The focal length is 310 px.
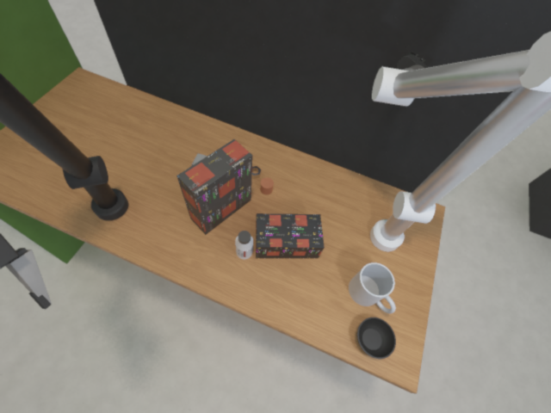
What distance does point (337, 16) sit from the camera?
801mm

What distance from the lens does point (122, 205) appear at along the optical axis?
804 mm

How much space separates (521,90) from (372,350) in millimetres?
573

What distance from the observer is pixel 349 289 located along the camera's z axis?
0.773 metres

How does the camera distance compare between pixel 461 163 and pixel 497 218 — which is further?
pixel 497 218

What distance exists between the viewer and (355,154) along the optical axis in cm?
116.1

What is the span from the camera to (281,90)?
41.82 inches

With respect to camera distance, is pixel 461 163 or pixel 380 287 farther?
pixel 380 287

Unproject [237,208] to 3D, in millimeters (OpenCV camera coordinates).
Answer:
(-105, 6, 850)

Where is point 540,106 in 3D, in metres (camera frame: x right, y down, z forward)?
(0.333, -0.126, 0.392)

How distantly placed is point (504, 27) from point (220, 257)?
835 mm

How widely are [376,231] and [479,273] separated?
1.108 metres

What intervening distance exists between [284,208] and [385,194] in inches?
12.27

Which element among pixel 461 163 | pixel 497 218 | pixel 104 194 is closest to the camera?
pixel 461 163

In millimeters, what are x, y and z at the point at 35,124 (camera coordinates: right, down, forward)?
(-364, -125, 472)

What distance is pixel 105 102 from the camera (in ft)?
3.349

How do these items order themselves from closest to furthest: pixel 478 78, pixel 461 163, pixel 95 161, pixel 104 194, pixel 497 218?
pixel 478 78
pixel 461 163
pixel 95 161
pixel 104 194
pixel 497 218

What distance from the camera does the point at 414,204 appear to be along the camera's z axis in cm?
66.6

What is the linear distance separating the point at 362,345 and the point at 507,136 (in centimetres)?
50.7

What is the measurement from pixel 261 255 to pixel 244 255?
0.043 m

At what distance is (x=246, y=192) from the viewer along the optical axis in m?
0.823

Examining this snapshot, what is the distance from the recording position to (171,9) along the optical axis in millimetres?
979
